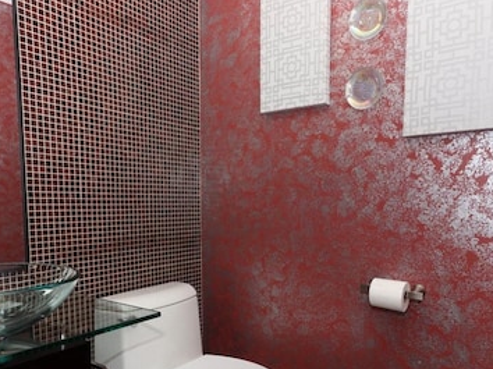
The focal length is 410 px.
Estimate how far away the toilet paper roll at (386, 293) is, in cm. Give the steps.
Opposite edges: (367, 290), (410, 290)
Real span ≈ 15.9 cm
Apparent span = 410 - 367 = 43 px
Distance = focal length * real span / apparent span = 410 * 15.9 / 43 = 151.6 cm
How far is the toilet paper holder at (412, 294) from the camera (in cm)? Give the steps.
Opposite edges: (360, 290), (425, 293)
Real span ≈ 24.7 cm
Apparent span = sqrt((425 - 360)^2 + (293 - 290)^2) = 65 px
Distance = focal length * real span / apparent span = 410 * 24.7 / 65 = 155.8 cm
